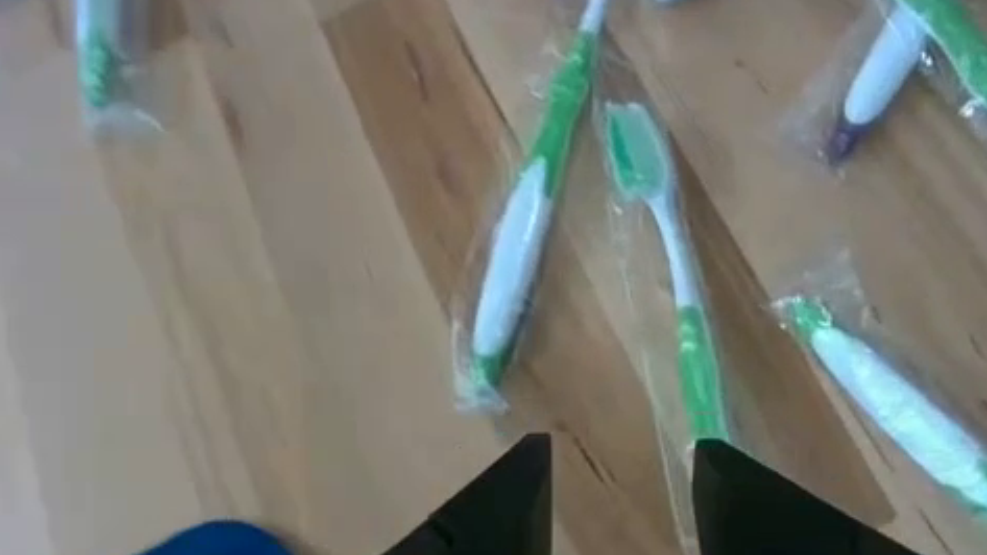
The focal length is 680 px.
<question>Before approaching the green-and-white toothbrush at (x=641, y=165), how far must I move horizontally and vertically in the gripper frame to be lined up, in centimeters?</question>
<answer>1.2 right / 4.2 up</answer>
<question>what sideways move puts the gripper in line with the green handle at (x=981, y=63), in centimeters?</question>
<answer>11.0 right</answer>
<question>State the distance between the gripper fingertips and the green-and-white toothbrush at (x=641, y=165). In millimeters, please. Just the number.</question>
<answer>124</answer>
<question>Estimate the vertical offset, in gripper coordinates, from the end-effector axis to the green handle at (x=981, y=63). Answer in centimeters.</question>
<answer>7.1 up</answer>
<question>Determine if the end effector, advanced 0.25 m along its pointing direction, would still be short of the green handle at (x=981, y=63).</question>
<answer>no</answer>
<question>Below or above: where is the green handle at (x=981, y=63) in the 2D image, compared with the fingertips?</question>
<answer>above</answer>
